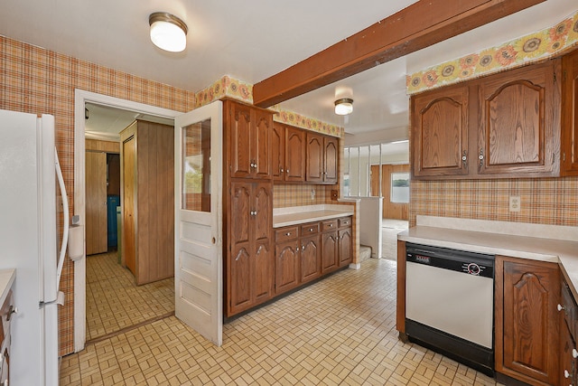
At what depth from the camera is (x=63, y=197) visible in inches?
56.5

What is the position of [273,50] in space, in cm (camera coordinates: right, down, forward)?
(-12, -107, 188)

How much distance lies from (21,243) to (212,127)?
1.35m

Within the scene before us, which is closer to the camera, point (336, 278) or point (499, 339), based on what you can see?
point (499, 339)

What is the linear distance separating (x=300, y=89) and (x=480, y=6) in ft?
3.98

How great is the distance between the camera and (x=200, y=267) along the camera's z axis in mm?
2201

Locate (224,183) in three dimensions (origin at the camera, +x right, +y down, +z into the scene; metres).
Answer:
(-0.59, -0.09, 2.28)

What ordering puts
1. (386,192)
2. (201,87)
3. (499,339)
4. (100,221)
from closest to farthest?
(499,339) → (201,87) → (100,221) → (386,192)

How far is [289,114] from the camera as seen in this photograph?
3375 mm

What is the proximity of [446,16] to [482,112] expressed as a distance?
1.02 m

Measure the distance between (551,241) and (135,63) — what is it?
3.54 metres

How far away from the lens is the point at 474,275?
5.61 ft

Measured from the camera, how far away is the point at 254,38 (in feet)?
5.72

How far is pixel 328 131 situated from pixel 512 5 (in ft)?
9.37

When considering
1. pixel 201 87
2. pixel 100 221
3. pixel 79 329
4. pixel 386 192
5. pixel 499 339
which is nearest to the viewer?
pixel 499 339

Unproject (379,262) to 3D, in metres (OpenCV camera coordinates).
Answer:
(1.59, 1.22, 4.39)

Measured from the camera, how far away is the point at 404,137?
4.28m

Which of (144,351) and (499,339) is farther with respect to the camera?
(144,351)

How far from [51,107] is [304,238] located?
8.72ft

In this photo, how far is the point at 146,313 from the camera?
262cm

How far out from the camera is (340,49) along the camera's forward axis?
1750 millimetres

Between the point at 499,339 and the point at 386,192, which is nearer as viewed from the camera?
the point at 499,339

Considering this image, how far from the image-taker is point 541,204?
1991 mm
